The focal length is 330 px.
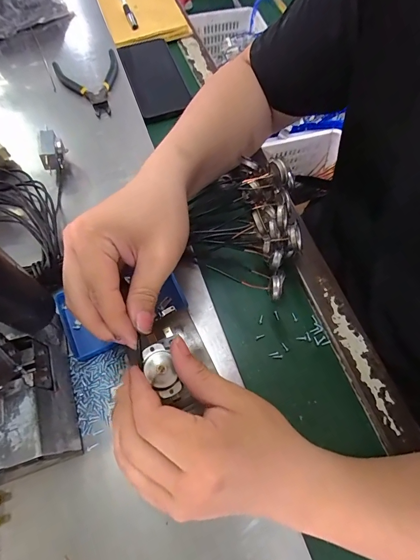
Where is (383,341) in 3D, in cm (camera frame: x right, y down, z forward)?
(18.9, 6.7, 35.7)

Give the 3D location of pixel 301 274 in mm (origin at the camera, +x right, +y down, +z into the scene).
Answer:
(102, -6, 364)

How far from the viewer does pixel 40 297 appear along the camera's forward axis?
217 mm

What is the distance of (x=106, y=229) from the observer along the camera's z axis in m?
0.21

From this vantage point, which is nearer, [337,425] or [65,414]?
[65,414]

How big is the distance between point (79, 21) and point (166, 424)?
66.7 cm

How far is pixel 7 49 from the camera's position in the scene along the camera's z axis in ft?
1.72

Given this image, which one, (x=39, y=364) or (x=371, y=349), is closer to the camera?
(x=39, y=364)

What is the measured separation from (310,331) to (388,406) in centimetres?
9.7

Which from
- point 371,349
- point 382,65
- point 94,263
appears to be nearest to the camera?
point 94,263

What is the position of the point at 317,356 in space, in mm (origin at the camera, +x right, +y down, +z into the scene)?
(108, 77, 330)

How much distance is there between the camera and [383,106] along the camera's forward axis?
0.994 ft

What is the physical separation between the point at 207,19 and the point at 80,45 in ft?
3.73

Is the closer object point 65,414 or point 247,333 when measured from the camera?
point 65,414

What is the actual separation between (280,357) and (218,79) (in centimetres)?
30.7

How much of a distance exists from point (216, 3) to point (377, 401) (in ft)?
8.00

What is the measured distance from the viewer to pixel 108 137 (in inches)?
17.29

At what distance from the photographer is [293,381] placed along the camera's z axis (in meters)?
0.32

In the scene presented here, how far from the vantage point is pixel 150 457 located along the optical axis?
0.602 ft

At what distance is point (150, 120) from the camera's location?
0.47 m

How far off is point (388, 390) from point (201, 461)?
0.23 meters

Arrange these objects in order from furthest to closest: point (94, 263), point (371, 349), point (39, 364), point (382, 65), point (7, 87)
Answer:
1. point (7, 87)
2. point (371, 349)
3. point (382, 65)
4. point (39, 364)
5. point (94, 263)

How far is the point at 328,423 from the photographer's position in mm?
306
